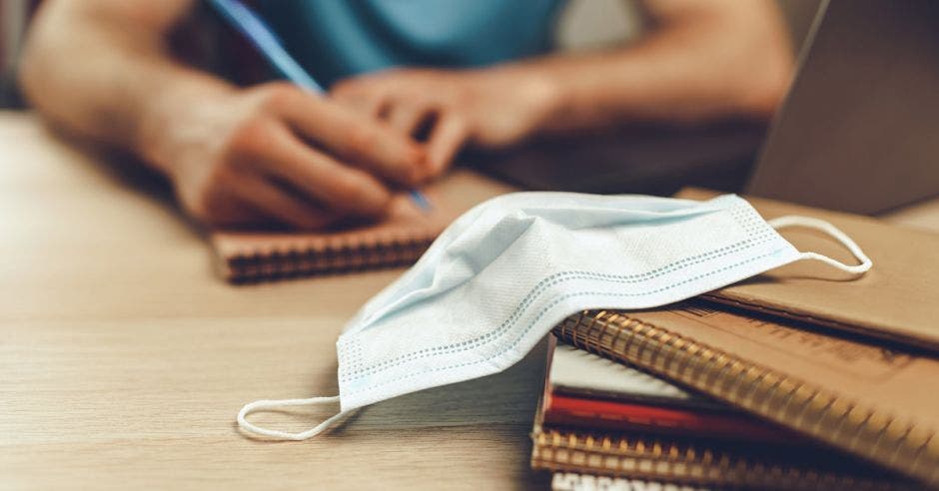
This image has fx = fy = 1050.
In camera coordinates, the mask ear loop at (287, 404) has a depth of 36 cm.
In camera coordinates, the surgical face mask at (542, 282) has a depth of 35 cm.
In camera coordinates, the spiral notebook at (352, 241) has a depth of 45 cm.
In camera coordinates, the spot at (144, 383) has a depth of 37 cm.
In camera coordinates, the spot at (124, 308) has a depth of 42 cm.
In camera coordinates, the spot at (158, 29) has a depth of 58 cm.
